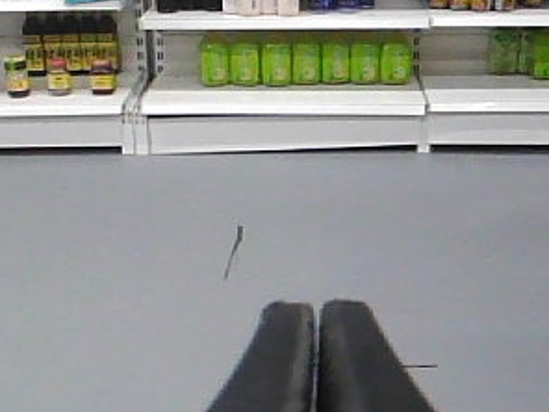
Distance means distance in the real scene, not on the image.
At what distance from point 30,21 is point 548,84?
1.70m

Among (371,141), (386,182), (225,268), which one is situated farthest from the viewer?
(371,141)

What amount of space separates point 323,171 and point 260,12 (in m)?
0.53

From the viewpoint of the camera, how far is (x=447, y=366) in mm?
1788

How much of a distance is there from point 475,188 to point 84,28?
4.552ft

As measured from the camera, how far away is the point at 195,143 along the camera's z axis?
9.388ft

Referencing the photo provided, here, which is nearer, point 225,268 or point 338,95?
point 225,268

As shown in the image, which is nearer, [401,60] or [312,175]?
[312,175]

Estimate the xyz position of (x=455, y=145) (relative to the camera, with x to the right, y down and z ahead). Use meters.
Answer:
(0.569, -0.190, 2.877)

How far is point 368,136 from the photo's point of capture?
282.8cm

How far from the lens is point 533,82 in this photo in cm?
297.3

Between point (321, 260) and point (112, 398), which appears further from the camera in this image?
point (321, 260)

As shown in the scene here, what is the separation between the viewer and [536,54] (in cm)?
295.1

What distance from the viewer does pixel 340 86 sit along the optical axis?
2965mm

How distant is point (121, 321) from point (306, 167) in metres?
0.94

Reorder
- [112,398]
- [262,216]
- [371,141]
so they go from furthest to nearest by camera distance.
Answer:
[371,141], [262,216], [112,398]

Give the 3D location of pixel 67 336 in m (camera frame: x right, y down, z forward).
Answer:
(-0.421, 0.264, 1.924)

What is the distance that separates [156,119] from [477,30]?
3.704 ft

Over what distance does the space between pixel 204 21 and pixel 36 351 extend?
4.141ft

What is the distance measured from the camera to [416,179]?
2653 millimetres

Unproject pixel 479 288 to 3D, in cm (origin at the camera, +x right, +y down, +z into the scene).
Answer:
(45.8, 18.5, 206.3)

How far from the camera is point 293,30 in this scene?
2.92 metres

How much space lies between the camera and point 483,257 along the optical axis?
7.225 feet
